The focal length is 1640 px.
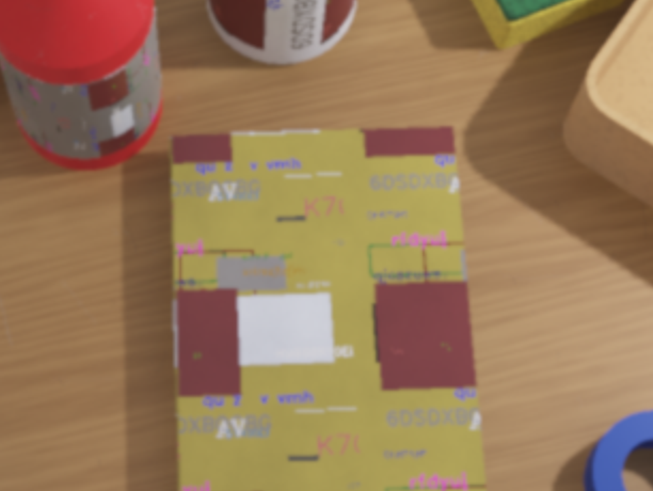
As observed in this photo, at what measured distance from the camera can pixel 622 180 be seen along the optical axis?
0.746m

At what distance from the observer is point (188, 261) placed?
710mm

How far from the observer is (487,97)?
2.506 feet

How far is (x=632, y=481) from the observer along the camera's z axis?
70.9 centimetres

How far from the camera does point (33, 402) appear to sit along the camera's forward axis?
2.312 ft

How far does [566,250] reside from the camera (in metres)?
0.741

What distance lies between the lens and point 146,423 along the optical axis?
0.704m

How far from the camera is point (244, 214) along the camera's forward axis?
0.719 meters
